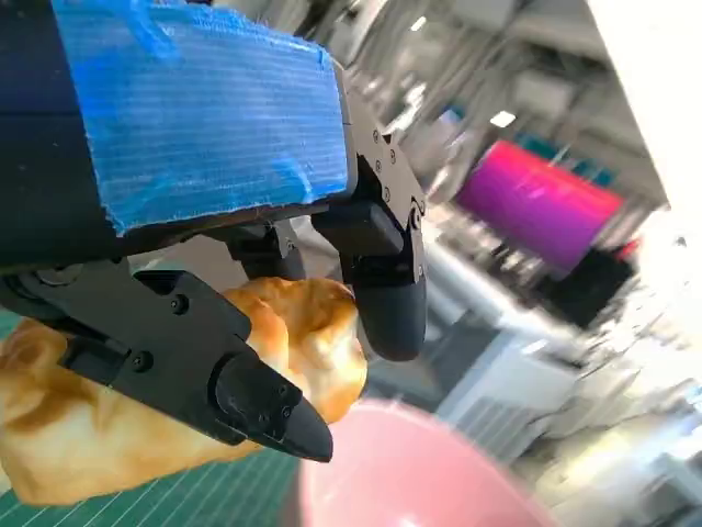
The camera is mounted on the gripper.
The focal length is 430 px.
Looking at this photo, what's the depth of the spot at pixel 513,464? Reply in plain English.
I'd estimate 2.05m.
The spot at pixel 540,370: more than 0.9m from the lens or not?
Yes
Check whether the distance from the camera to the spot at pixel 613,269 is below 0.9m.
No
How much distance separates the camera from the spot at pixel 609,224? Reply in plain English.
1.59m.
